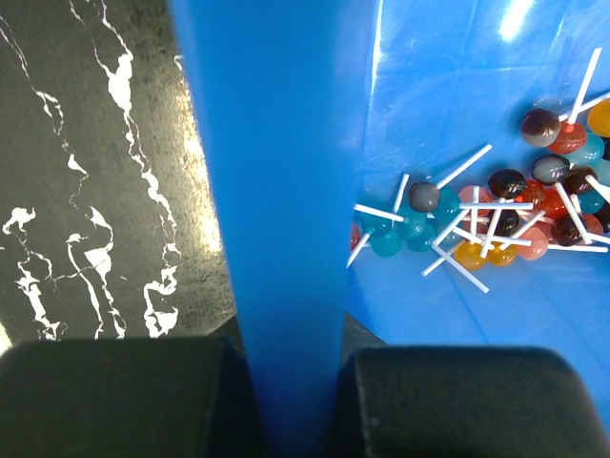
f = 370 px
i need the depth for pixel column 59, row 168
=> 8.1 inches
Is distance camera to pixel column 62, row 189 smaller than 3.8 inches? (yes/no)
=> No
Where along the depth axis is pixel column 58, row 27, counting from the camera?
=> 6.9 inches
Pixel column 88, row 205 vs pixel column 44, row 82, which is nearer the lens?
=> Pixel column 44, row 82
